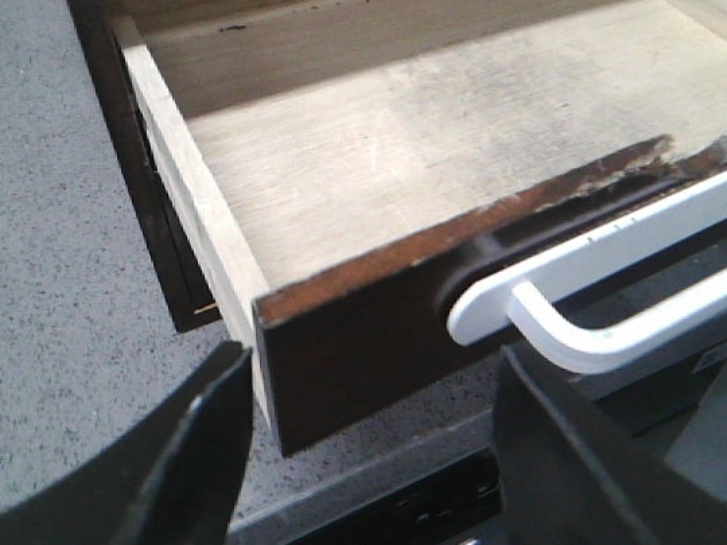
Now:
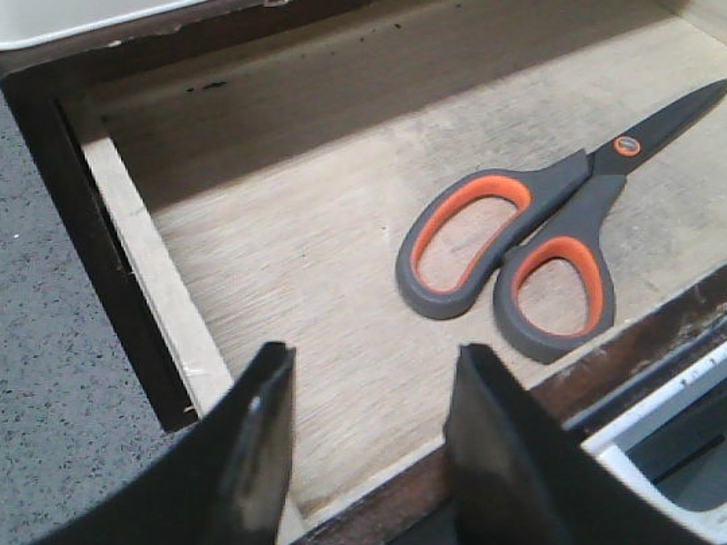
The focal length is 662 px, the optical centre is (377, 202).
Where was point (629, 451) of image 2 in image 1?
[554, 301]
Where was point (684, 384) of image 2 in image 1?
[590, 240]
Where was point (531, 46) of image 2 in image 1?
[518, 12]
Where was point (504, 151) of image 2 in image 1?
[482, 93]
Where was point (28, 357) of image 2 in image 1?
[61, 266]
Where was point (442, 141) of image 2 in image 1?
[429, 84]
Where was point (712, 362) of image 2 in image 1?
[616, 227]
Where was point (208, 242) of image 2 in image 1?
[221, 148]
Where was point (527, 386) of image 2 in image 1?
[453, 216]
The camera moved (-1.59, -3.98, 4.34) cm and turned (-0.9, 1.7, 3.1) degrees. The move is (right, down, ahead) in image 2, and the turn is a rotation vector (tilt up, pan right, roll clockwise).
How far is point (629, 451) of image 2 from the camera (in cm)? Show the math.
In image 1: (554, 301)
Lens distortion: small
Without the rotation = (554, 301) rotated by (0.9, -1.7, -3.1) degrees = (538, 281)
Disparity in y = 281 − 451 = -170 px
Pixels from centre = 281 − 202 = 79 px
Depth = (focal length × move down − pixels from centre × move ahead) / disparity = (662 × (-3.98) − 79 × 4.34) / (-170) = (-2634.76 − 342.86) / (-170) = -2977.62 / (-170) = 17.5 cm
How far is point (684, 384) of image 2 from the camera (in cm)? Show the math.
In image 1: (590, 240)
Lens distortion: small
Without the rotation = (590, 240) rotated by (0.9, -1.7, -3.1) degrees = (570, 218)
Disparity in y = 218 − 384 = -166 px
Pixels from centre = 218 − 202 = 16 px
Depth = (focal length × move down − pixels from centre × move ahead) / disparity = (662 × (-3.98) − 16 × 4.34) / (-166) = (-2634.76 − 69.44) / (-166) = -2704.2 / (-166) = 16.3 cm
